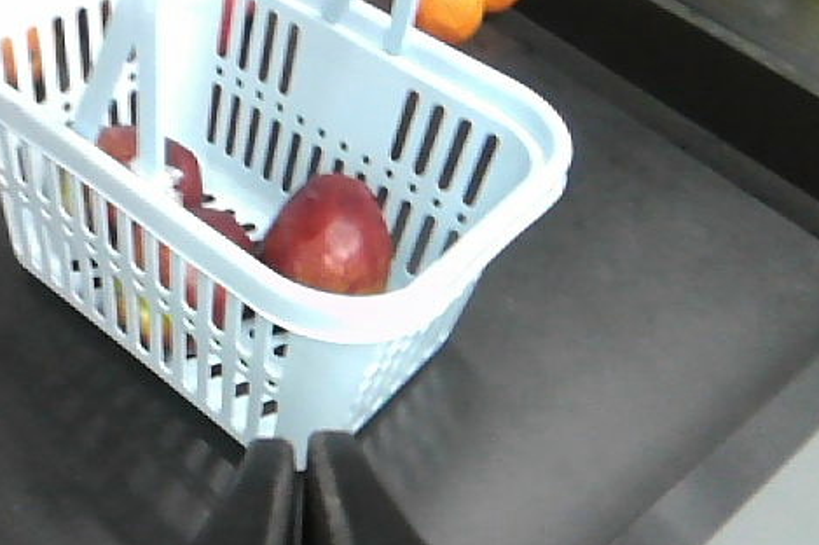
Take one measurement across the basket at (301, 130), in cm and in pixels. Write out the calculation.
Actual span ≈ 25.0 cm
Edges: (38, 278), (452, 47)
Span in pixels = √((452 − 38)² + (278 − 47)²) = 474 px
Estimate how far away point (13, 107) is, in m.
0.364
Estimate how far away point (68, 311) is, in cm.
48.4
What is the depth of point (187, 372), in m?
0.434
